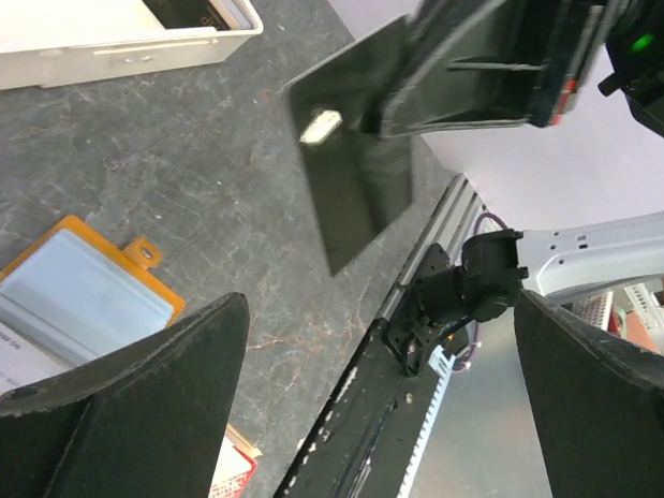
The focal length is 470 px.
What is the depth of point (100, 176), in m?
0.354
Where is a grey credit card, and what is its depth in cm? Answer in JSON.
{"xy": [356, 162], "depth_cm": 16.4}
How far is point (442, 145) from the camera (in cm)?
79.1
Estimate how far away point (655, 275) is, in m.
0.462
